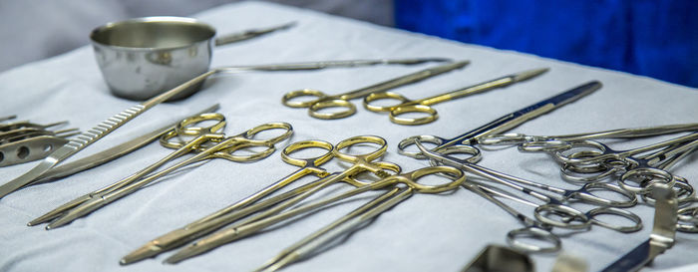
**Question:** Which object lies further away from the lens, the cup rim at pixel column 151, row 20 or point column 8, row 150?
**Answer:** The cup rim at pixel column 151, row 20 is deeper.

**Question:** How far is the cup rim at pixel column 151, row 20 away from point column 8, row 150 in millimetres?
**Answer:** Approximately 194 millimeters.

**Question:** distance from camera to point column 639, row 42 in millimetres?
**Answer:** The depth is 1010 millimeters.

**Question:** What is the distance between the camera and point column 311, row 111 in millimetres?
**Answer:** About 697 millimeters from the camera.

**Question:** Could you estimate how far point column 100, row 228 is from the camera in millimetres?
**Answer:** Roughly 561 millimeters.

